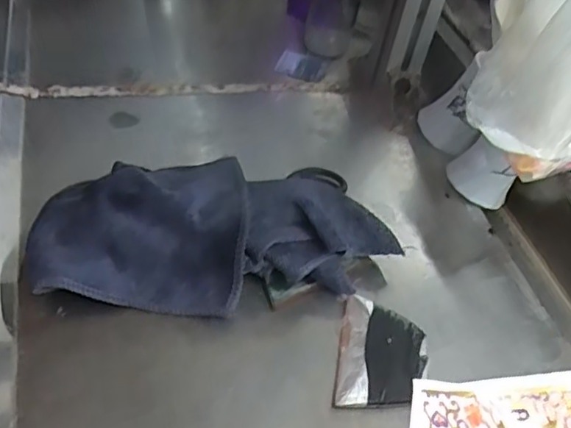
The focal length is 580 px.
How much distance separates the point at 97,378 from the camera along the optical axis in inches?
13.80

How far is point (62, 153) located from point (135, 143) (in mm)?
68

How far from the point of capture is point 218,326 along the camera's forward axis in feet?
1.262

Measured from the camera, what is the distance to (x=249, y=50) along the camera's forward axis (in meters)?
0.795

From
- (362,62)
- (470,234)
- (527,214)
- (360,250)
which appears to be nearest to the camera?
(360,250)

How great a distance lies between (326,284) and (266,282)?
0.045 meters

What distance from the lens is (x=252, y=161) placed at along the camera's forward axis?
1.813 feet

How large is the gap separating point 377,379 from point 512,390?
90 mm

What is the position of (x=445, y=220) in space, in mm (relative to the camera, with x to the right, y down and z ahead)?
(141, 6, 510)

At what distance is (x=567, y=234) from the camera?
1.644 feet

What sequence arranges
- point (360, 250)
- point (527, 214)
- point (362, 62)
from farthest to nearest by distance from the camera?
1. point (362, 62)
2. point (527, 214)
3. point (360, 250)

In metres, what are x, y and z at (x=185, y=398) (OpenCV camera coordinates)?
(-0.060, 0.111, 0.346)

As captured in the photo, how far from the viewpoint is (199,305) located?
39.0 centimetres

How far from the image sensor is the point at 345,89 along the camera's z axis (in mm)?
626

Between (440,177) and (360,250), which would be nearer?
(360,250)

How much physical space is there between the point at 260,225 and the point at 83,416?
6.37 inches

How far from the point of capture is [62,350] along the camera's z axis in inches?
14.30

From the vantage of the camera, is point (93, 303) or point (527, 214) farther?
point (527, 214)

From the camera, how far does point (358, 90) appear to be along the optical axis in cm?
61.6

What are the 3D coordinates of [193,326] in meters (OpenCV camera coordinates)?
(-0.061, 0.075, 0.384)

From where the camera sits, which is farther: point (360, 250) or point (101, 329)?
point (360, 250)

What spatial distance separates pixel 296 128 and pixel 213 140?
84 millimetres

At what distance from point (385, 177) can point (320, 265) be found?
16.4cm
